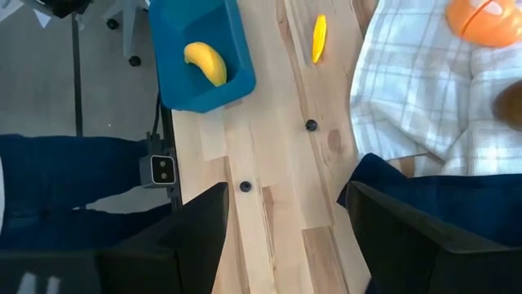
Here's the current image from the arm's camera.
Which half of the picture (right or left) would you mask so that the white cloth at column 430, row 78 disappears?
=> right
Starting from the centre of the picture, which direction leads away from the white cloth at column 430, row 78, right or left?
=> left
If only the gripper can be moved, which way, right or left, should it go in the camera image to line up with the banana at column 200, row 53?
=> left
